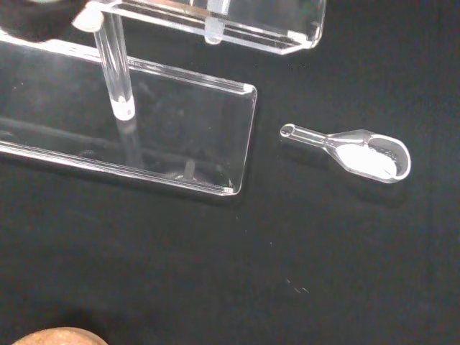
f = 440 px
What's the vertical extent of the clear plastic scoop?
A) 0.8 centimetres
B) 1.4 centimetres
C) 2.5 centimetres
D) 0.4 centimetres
C
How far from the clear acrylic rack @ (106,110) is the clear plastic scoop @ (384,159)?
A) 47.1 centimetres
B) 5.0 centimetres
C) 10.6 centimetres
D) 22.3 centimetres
D
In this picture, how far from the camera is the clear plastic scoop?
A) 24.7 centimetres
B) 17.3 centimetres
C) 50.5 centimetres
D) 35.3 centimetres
D
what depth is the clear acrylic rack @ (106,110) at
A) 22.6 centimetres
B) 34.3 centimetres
B
